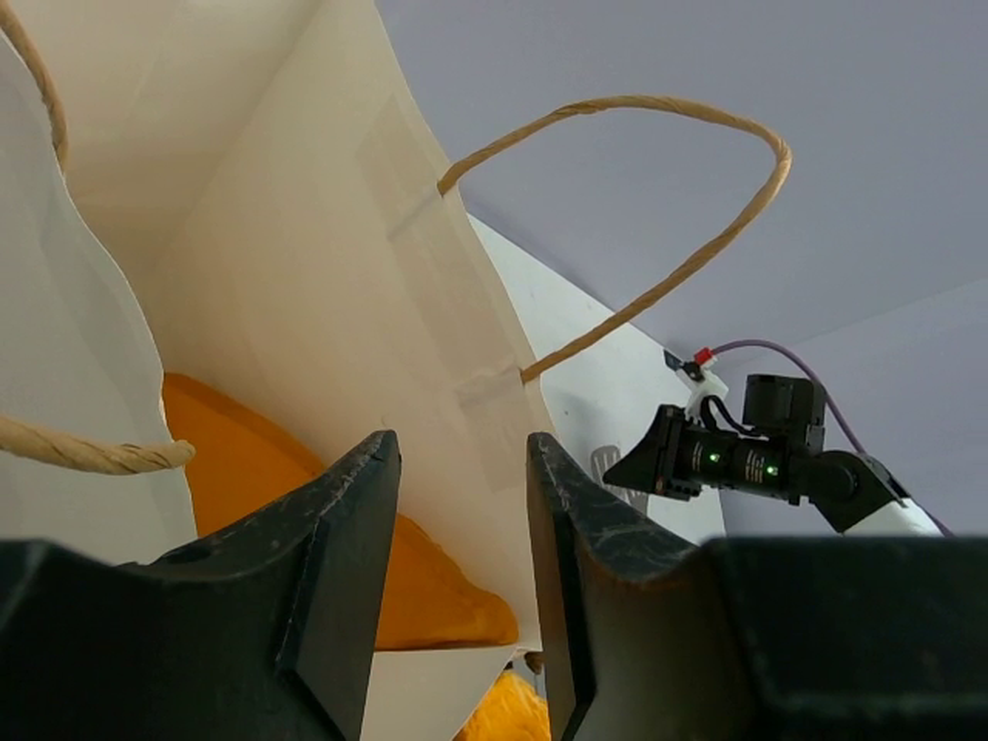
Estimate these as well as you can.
What's the camera's distance to the bag at pixel [258, 170]?
Answer:
29 cm or so.
If the gripper were to line up with the bag at pixel [258, 170], would it shift left or right?
Answer:
left
